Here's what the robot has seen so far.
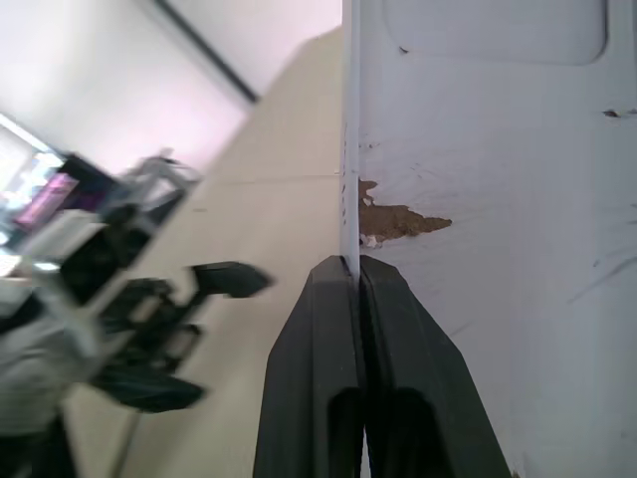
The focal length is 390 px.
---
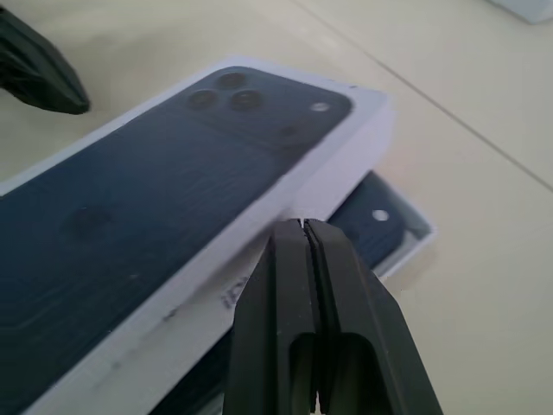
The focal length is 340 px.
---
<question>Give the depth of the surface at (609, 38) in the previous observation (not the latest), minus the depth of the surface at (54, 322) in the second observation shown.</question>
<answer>2.7 in</answer>
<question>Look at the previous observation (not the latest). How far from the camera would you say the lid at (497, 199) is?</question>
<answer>4.9 in</answer>
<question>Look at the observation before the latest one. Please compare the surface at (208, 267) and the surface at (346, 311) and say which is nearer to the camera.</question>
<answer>the surface at (346, 311)</answer>
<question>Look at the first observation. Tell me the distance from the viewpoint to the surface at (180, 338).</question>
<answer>10.3 in</answer>
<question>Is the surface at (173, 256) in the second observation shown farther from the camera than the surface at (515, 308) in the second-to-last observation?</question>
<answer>no</answer>
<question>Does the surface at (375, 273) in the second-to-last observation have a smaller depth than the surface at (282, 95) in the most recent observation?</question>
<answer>yes</answer>
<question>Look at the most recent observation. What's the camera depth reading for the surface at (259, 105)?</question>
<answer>5.4 in</answer>
